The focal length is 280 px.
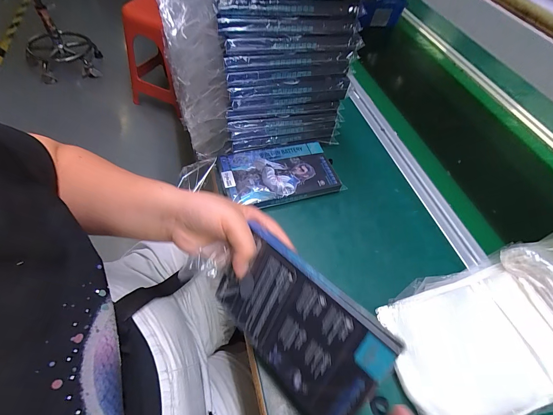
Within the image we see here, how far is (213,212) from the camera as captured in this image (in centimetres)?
24.7

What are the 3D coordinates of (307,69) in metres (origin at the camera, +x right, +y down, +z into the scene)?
(0.039, -0.177, 0.357)

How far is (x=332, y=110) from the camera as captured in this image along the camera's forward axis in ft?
1.347

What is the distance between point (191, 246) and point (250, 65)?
22.3 centimetres

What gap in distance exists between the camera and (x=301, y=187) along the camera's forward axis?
399mm

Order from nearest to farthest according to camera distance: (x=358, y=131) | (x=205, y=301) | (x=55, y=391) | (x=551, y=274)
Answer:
(x=55, y=391)
(x=551, y=274)
(x=205, y=301)
(x=358, y=131)

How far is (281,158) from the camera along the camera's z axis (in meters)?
0.424

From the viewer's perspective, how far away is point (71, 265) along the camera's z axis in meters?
0.198

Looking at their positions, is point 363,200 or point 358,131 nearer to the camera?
point 363,200

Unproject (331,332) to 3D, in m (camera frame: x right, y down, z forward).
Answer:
(0.041, 0.094, 0.208)

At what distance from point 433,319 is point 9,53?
8.171 ft

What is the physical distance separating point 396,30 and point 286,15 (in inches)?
25.75

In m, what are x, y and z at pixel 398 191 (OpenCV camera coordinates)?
(0.190, -0.024, 0.435)

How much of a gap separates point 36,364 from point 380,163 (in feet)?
1.520

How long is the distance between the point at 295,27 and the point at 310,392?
0.366 metres

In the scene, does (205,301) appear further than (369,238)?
Yes

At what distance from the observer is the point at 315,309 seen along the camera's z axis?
0.217 meters

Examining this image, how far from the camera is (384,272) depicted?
1.161 ft

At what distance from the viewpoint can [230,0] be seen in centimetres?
29.1

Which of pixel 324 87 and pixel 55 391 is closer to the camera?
pixel 55 391

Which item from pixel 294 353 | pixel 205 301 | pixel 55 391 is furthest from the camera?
pixel 205 301

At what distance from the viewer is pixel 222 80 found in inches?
13.20

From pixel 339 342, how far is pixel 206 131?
1.100ft
